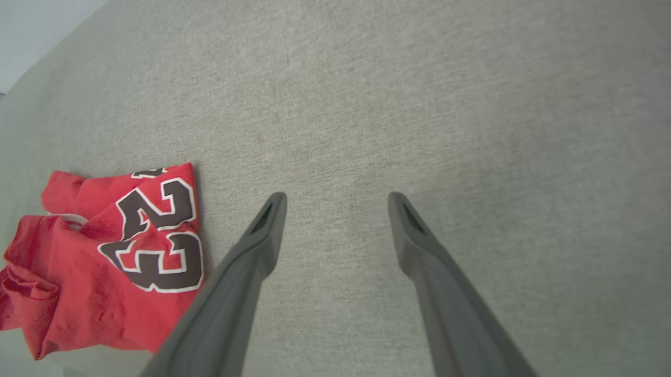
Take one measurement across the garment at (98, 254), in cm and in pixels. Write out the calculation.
True size: about 14.5 cm
Edge pixels: (94, 178), (104, 344)
Size in pixels = sqrt((104 - 94)^2 + (344 - 178)^2) = 166 px
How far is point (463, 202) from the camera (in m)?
0.144
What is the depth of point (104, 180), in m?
0.228
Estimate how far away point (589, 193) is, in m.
0.125
